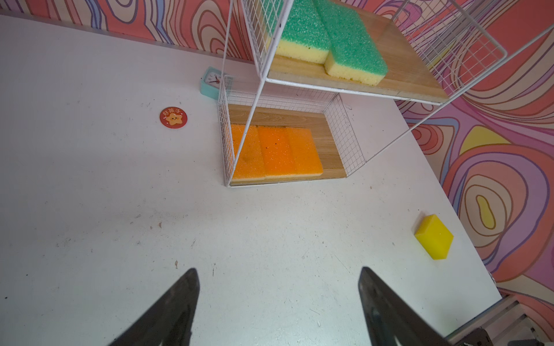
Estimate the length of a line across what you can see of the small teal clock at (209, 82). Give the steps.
Physical size ≈ 7.0 cm
Opposite edges: (208, 97), (212, 67)
Size in the image = √((212 − 208)² + (97 − 67)²) = 30 px
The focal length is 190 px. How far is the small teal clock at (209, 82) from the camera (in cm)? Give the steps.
Depth = focal length × physical size / size in the image = 190 × 7.0 / 30 = 44.3 cm
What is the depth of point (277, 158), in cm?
40.8
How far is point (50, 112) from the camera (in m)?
0.32
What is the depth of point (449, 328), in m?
0.42
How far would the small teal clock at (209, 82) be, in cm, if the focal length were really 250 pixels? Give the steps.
Depth = focal length × physical size / size in the image = 250 × 7.0 / 30 = 58.3 cm
